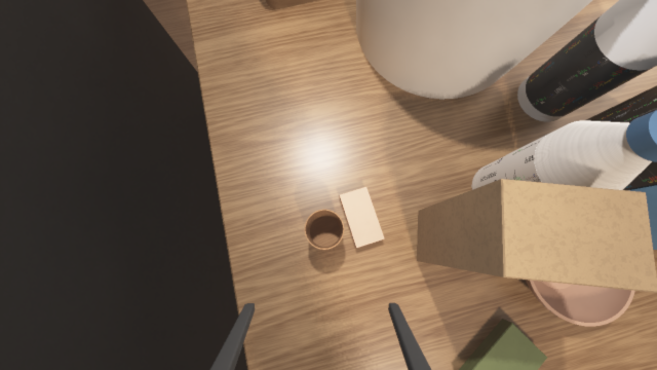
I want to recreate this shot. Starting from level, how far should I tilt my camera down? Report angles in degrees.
78
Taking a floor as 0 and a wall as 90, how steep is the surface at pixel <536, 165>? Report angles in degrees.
90
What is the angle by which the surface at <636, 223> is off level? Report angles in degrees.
0
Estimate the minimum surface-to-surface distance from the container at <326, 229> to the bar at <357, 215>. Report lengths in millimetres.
9
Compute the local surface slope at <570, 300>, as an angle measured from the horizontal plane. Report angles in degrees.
38
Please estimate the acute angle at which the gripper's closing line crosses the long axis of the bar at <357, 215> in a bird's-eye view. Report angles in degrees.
72
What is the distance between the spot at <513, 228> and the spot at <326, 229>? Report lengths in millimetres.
194
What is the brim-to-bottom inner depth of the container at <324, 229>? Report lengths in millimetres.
47
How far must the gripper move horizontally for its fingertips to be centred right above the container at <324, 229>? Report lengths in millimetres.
47
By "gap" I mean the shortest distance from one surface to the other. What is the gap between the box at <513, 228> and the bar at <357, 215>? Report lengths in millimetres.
40
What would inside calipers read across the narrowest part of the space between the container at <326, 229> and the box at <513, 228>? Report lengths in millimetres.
87
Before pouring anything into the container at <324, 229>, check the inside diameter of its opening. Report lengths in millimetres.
37
